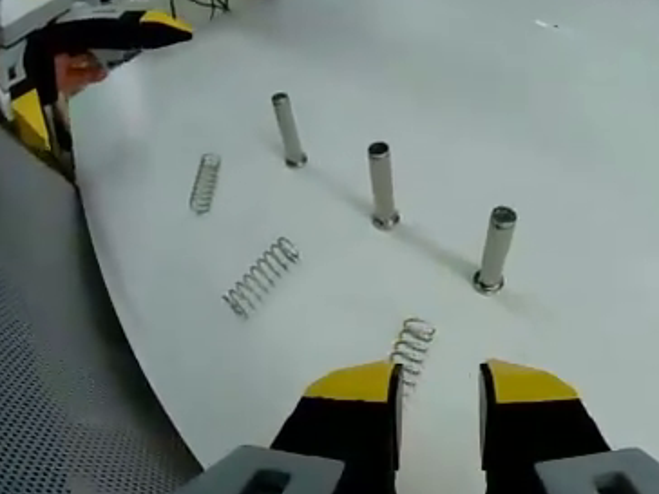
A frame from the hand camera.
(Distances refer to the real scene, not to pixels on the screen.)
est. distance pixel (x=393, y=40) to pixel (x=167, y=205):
31.5 centimeters
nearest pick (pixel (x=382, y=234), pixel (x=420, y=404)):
pixel (x=420, y=404)
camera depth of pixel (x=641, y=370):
14.0 centimeters
